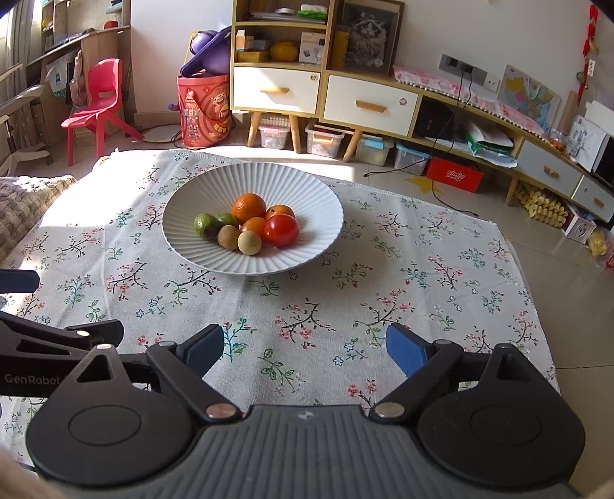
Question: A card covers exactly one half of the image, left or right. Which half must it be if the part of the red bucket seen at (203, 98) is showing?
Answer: right

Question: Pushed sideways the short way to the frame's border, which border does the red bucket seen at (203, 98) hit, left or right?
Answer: left

